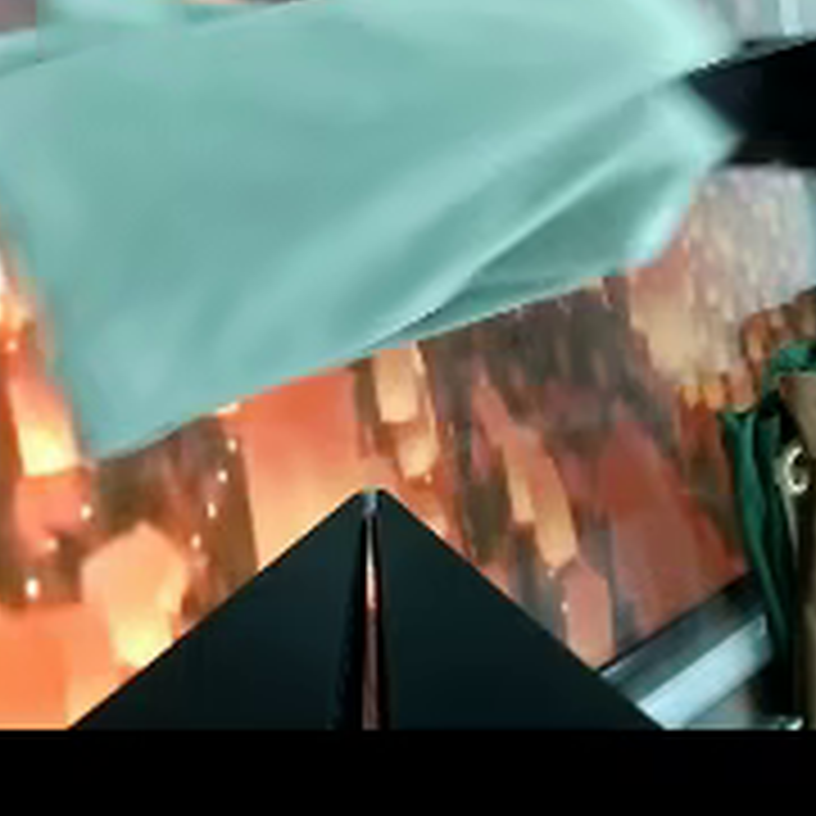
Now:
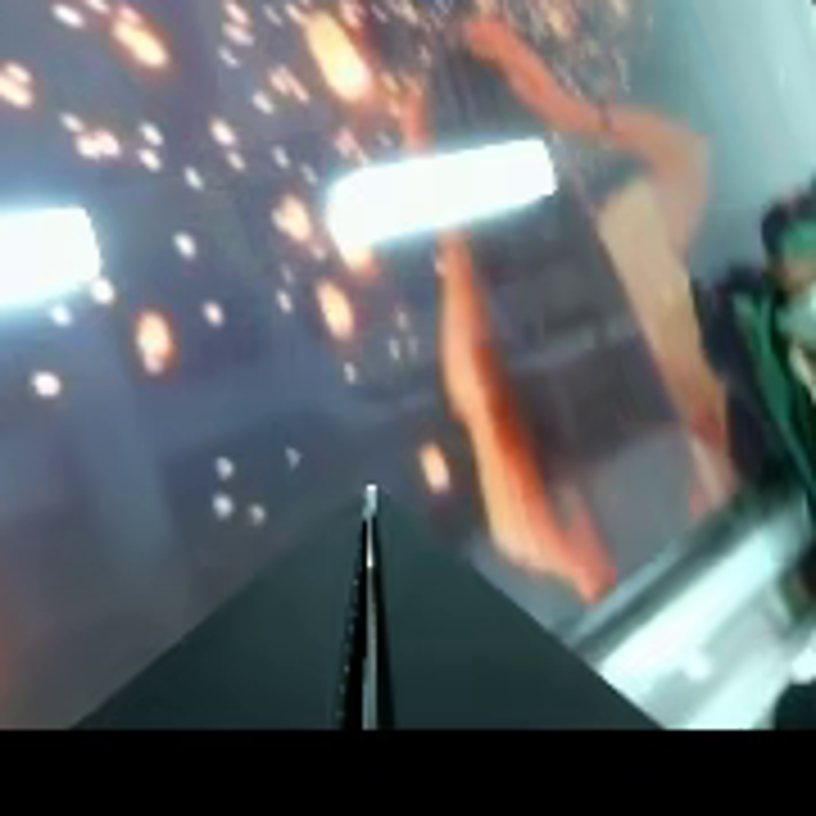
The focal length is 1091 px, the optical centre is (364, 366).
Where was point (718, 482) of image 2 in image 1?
[688, 586]
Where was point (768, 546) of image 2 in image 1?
[726, 655]
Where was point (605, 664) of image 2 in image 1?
hidden
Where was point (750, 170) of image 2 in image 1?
[753, 288]
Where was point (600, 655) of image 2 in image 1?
hidden
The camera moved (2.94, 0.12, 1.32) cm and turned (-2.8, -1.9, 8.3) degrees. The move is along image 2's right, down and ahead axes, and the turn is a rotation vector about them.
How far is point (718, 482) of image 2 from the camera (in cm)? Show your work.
Match in image 1: (688, 586)
Lens distortion: small
With the camera's turn undone = (688, 586) rotated by (2.8, 1.9, -8.3) degrees = (750, 482)
Disparity in x = 750 - 718 = 32 px
Pixels from centre = 750 - 364 = 386 px
Depth = (focal length * move right - pixels from centre * move ahead) / disparity = (1091 * 2.94 - 386 * 1.32) / 32 = (3207.54 - 509.52) / 32 = 2698.02 / 32 = 84.3 cm
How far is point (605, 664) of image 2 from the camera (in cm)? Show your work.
Match in image 1: hidden, so can't triangulate
Depth ~ 68.8 cm
